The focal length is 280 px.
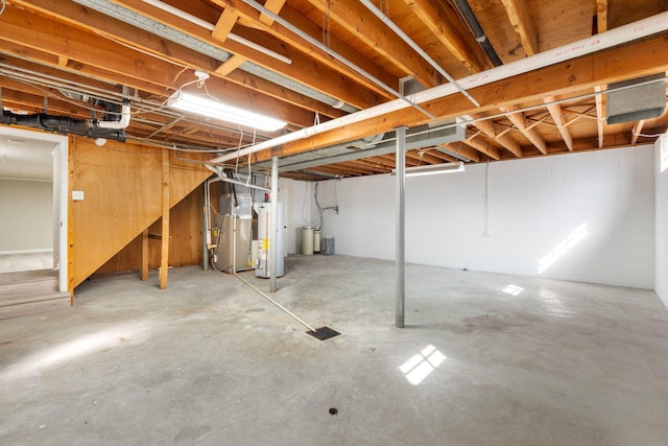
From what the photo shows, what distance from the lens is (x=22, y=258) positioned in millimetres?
6582

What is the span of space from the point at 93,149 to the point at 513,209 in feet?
23.8

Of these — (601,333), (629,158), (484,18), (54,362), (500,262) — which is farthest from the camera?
(500,262)

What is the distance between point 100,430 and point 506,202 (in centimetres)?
655

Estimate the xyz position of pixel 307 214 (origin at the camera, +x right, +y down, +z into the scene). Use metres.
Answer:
(-0.85, -0.27, 9.04)

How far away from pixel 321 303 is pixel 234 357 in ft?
5.24

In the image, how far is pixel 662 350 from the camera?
2.49 m

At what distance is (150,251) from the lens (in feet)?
19.8

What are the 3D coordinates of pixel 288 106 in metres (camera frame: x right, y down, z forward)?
(-0.54, -1.39, 3.38)

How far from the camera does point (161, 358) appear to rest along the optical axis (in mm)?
2324

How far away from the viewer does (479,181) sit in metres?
6.09

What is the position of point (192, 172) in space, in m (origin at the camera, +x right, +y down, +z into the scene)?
(-2.52, -0.89, 5.07)

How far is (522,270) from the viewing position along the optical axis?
559cm

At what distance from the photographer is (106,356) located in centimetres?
235

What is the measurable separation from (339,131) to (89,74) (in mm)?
2400

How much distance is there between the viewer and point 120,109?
9.95 feet

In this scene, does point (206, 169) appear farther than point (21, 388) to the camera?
Yes

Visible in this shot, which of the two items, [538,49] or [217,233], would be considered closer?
[538,49]

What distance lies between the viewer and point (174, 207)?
6219 millimetres

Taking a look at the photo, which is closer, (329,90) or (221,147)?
(329,90)

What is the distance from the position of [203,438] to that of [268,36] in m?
2.60

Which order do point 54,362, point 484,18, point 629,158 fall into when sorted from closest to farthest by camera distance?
point 484,18, point 54,362, point 629,158

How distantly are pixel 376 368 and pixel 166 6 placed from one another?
8.76 feet
